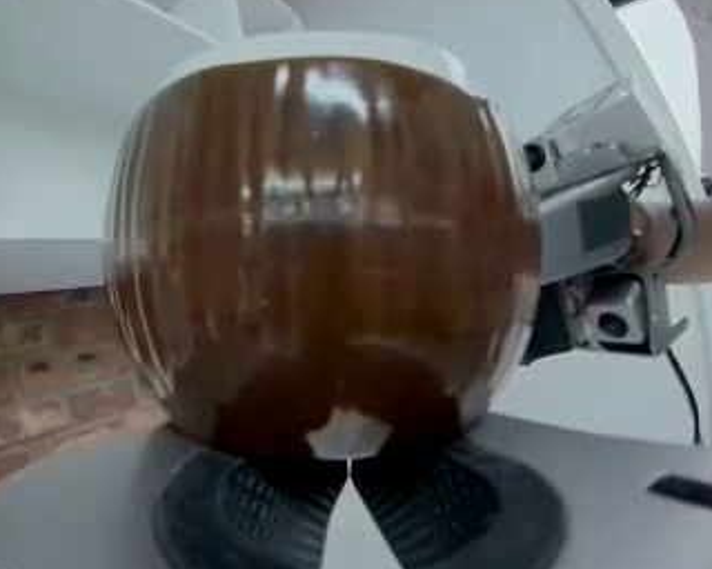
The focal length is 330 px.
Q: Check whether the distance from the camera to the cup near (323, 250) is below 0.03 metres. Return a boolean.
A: false
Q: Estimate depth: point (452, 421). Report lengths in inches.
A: about 3.3 inches
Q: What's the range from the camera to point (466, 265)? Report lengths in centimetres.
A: about 6.8 centimetres
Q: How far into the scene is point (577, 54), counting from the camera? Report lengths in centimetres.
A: about 73.3 centimetres
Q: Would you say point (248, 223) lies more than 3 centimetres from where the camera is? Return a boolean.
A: true
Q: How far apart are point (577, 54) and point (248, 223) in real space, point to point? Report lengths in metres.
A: about 1.150 metres
